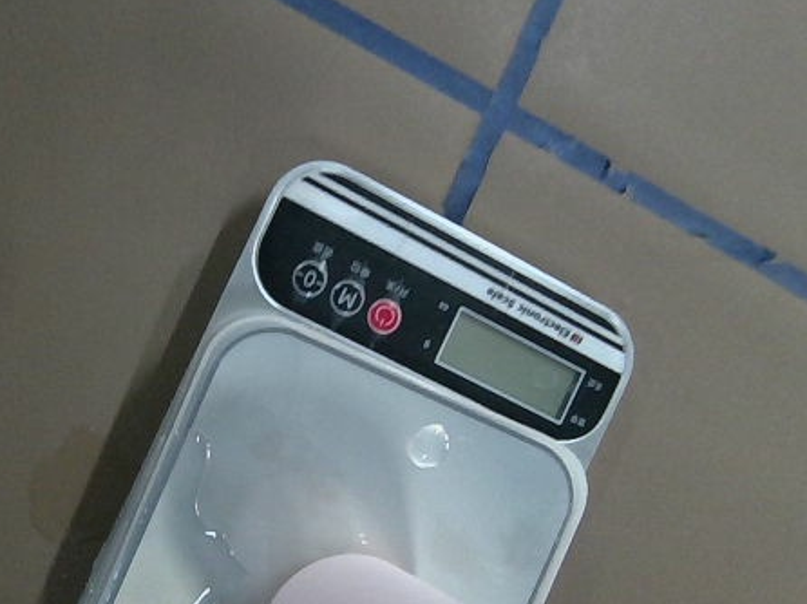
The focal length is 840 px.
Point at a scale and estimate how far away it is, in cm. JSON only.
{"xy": [397, 395], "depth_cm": 29.1}
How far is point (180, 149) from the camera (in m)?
0.291
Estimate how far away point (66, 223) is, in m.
0.285
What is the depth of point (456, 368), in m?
0.294
